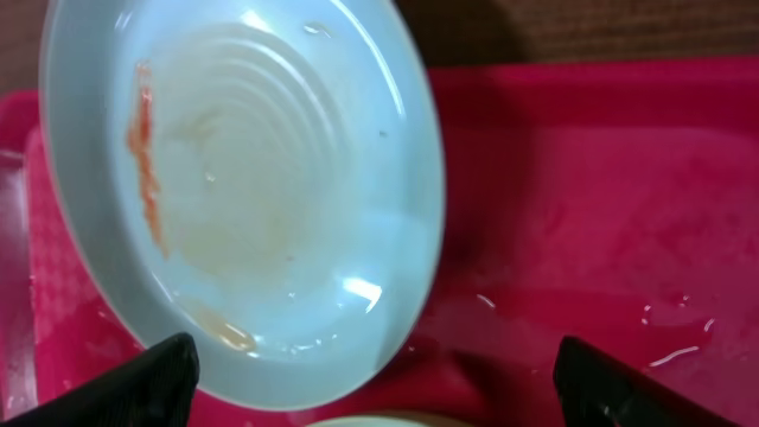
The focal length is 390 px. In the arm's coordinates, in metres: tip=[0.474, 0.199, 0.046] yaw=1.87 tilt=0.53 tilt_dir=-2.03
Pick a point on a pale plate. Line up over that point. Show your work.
Pale plate: at (299, 159)
Spot straight below the gripper: (406, 322)
Offset right in the picture ≈ -0.048 m
Offset up in the picture ≈ 0.050 m
Picture right, in the arm's axes = (cos(yaw), sin(yaw)) = (cos(1.87), sin(1.87)) = (-0.295, 0.956)
Picture up, in the arm's axes = (-sin(yaw), cos(yaw)) = (-0.956, -0.295)
Move = offset right × picture right + offset up × picture up = -0.048 × (-0.295, 0.956) + 0.050 × (-0.956, -0.295) = (-0.034, -0.061) m
Target = tip + move = (0.474, 0.199) + (-0.034, -0.061) = (0.440, 0.138) m
Distance to move = √((-0.034)² + (-0.061)²) = 0.070 m
Already lined up (within 0.02 m)? 0.070 ≥ 0.02, so no
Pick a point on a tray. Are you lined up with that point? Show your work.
Tray: at (601, 244)
Spot straight below the gripper: (406, 322)
Offset right in the picture ≈ 0.054 m
Offset up in the picture ≈ 0.023 m
Picture right, in the arm's axes = (cos(yaw), sin(yaw)) = (cos(1.87), sin(1.87)) = (-0.295, 0.956)
Picture up, in the arm's axes = (-sin(yaw), cos(yaw)) = (-0.956, -0.295)
Move = offset right × picture right + offset up × picture up = 0.054 × (-0.295, 0.956) + 0.023 × (-0.956, -0.295) = (-0.038, 0.045) m
Target = tip + move = (0.474, 0.199) + (-0.038, 0.045) = (0.436, 0.244) m
Distance to move = √((-0.038)² + 0.045²) = 0.059 m
Lined up (within 0.02 m)? 0.059 ≥ 0.02, so no
